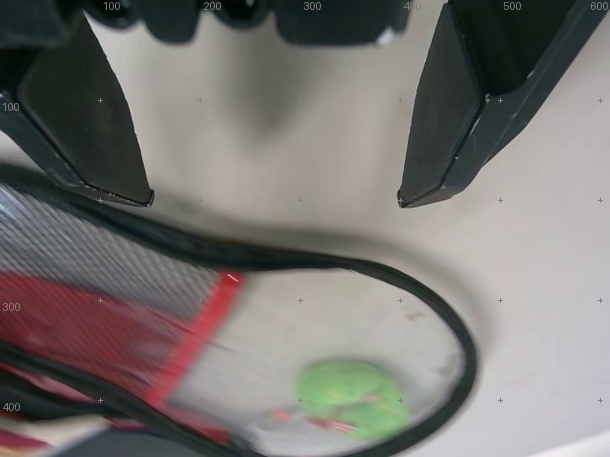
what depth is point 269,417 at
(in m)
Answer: 0.25 m
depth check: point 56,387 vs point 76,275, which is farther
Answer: Point 56,387
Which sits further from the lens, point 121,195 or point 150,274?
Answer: Point 150,274
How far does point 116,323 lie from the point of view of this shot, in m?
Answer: 0.18 m
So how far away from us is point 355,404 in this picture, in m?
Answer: 0.23 m
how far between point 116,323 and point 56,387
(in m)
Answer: 0.05 m
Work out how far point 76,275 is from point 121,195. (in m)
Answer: 0.10 m
